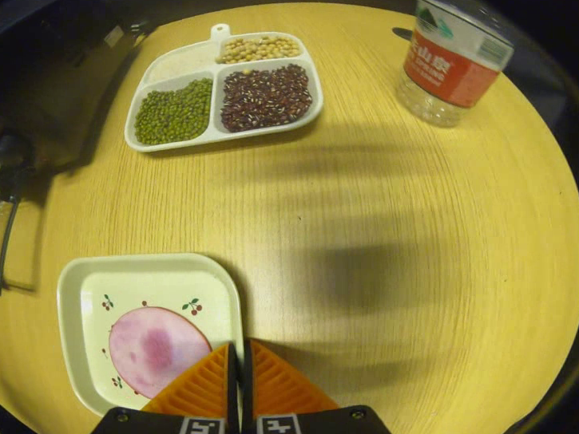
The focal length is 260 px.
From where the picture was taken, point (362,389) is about 0.12 metres away.
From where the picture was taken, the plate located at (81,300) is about 0.14 metres away.
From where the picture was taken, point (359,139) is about 0.16 metres away.
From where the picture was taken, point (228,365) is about 0.10 metres away.
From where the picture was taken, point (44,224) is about 0.18 metres away.
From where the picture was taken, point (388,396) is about 0.11 metres away.
